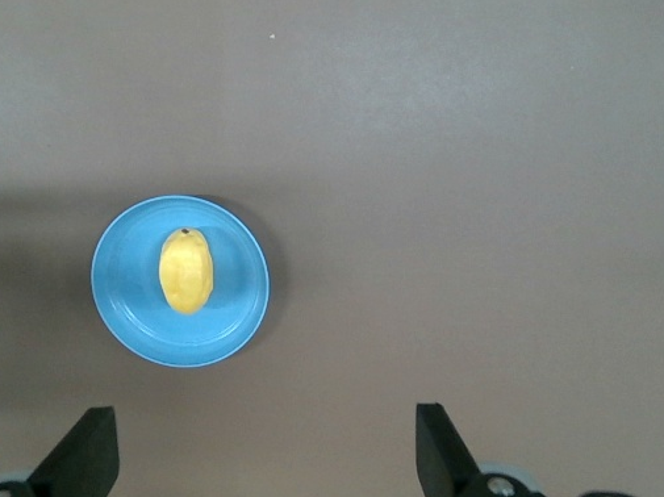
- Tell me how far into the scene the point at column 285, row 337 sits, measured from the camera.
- 593 mm
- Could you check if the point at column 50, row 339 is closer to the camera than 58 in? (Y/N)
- Y
